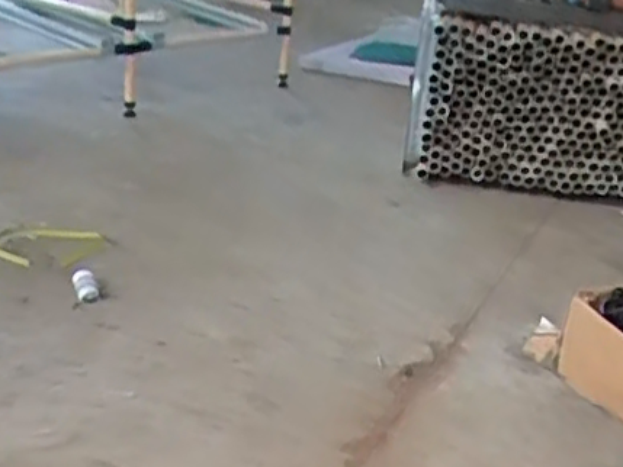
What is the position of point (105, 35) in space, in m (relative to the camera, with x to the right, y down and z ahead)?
(-0.530, -0.510, 2.244)

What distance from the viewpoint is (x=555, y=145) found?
191.1 cm

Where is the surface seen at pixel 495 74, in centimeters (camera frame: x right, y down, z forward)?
(39.1, -33.8, 182.0)

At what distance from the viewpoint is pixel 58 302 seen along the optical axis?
1381 millimetres

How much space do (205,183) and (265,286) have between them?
0.41 m

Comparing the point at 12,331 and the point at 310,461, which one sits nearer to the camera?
the point at 310,461

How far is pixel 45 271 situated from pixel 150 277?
0.559 feet

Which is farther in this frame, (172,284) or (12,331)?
(172,284)

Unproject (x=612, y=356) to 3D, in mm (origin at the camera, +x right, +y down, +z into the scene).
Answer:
(398, 163, 1130)

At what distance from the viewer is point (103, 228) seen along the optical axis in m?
1.63

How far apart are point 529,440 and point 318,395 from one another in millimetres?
291

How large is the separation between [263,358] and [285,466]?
24.2cm

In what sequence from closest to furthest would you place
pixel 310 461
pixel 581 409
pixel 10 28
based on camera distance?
pixel 310 461
pixel 581 409
pixel 10 28

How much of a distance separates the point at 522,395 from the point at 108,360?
0.59m

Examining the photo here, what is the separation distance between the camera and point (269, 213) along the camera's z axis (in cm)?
167.4

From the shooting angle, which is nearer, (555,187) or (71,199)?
(71,199)

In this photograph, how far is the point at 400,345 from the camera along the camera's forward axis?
1.34m

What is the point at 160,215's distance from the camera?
1652mm

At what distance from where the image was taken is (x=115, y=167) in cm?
193.6

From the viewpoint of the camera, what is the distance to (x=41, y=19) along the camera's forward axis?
7.857 ft

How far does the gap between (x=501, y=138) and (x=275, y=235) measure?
0.59 m

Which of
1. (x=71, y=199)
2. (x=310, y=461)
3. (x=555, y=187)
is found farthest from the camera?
(x=555, y=187)

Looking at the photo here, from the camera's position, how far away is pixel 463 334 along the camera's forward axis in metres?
1.37
